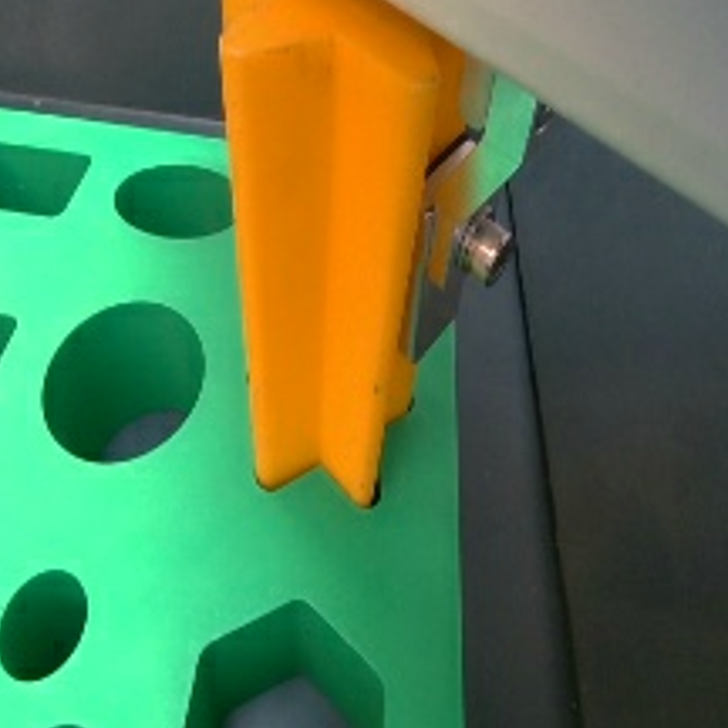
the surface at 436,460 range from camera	6.5 inches
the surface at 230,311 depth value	7.8 inches
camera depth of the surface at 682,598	6.8 inches
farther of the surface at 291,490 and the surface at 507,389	the surface at 507,389
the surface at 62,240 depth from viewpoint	8.2 inches
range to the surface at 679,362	8.1 inches
